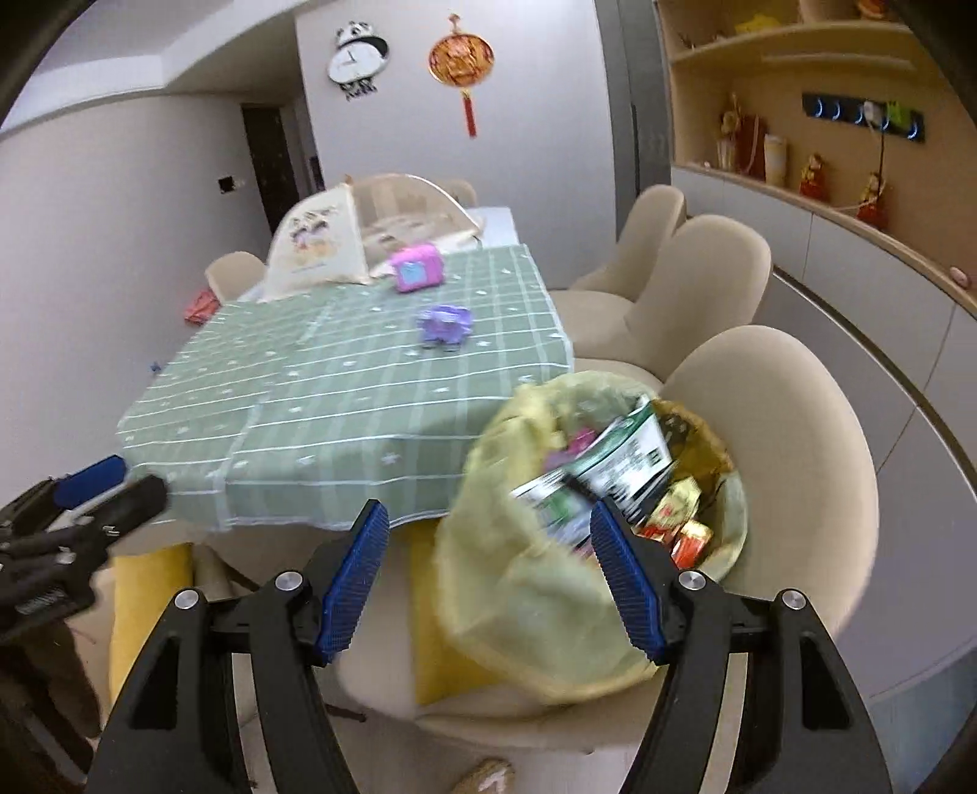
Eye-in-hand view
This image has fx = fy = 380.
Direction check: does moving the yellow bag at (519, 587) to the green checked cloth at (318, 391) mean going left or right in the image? left
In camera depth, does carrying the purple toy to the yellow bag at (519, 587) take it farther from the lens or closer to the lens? closer
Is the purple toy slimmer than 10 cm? Yes
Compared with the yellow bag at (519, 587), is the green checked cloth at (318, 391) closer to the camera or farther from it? farther
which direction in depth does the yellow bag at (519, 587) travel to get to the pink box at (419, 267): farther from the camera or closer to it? farther
